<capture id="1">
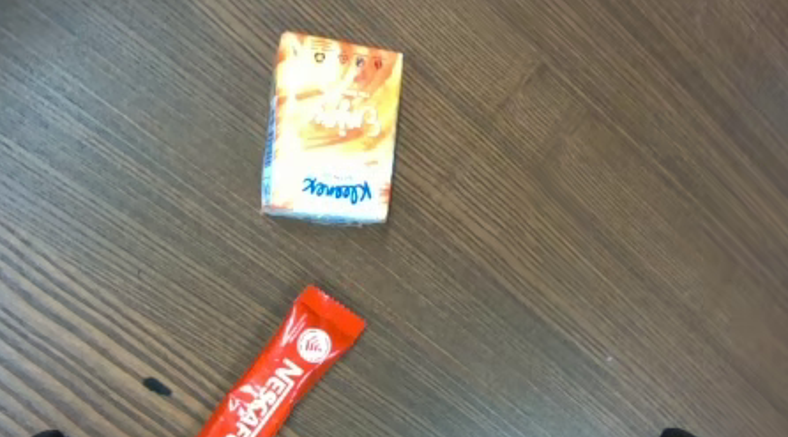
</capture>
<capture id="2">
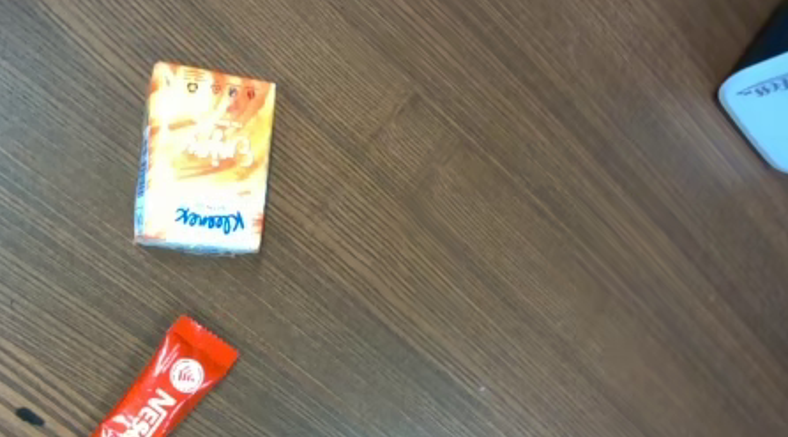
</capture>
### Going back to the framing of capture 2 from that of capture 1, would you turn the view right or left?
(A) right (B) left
(A)

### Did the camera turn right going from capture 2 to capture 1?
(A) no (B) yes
(A)

